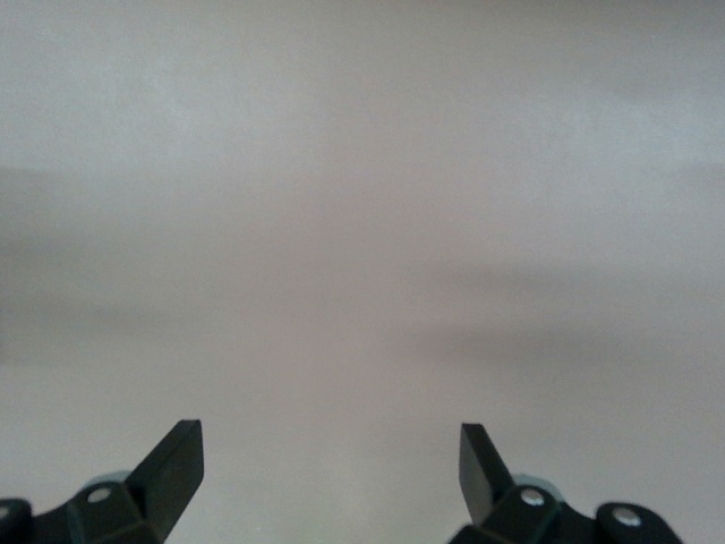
Give me the range from the camera to point (398,156).
=> 52.0 cm
Point (82,494) or point (354,283), which one's closer?
=> point (82,494)
Estimate the distance between the camera and point (623,427).
=> 60.0 cm
please estimate depth for point (270,147)
=> 51.6 cm
the depth at point (287,261)?
=> 54.5 cm
Depth reading at point (197,125)?
=> 50.9 cm
